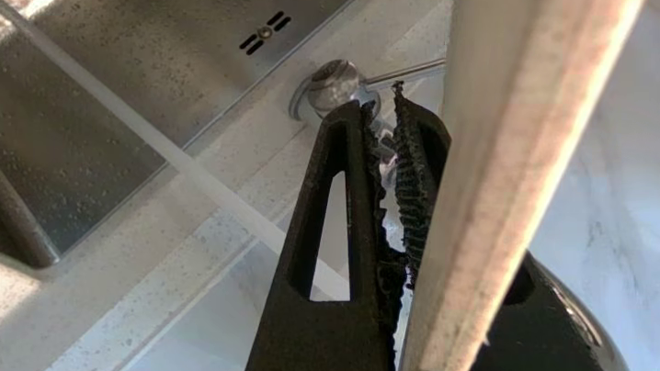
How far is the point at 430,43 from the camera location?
0.589 metres

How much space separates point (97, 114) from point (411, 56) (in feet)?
0.983

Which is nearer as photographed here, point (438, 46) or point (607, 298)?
point (607, 298)

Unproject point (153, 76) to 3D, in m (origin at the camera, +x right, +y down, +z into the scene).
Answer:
(-0.146, -0.091, 0.485)

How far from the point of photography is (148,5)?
50.6cm

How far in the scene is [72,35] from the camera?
1.638 feet

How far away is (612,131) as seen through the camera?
546mm

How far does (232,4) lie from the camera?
503 millimetres

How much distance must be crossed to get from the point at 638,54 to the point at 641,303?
0.251 meters

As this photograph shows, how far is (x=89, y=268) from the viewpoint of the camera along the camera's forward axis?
45.4 cm

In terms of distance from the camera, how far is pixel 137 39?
496 millimetres

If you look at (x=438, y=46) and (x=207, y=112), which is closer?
(x=207, y=112)

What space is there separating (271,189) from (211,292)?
0.341 feet

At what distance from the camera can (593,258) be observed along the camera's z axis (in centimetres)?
50.4

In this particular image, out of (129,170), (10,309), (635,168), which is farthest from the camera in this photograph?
(635,168)

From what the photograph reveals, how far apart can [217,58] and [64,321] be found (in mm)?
244

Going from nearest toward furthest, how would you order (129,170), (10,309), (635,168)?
(10,309), (129,170), (635,168)

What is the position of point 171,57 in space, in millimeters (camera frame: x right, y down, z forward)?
(-133, -108, 490)

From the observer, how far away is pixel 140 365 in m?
0.503

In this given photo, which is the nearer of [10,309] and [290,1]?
[10,309]

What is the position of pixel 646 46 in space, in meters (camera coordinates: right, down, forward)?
(0.317, -0.139, 0.579)

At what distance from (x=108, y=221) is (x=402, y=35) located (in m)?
0.327

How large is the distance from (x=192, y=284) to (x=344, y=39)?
0.252 meters
